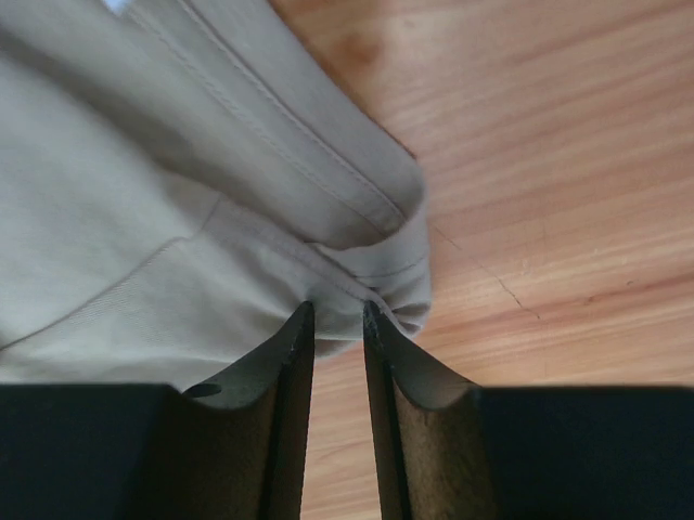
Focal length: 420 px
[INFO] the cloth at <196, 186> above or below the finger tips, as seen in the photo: Above.
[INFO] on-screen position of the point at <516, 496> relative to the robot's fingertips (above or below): Below.
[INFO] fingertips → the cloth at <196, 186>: 0.064 meters.
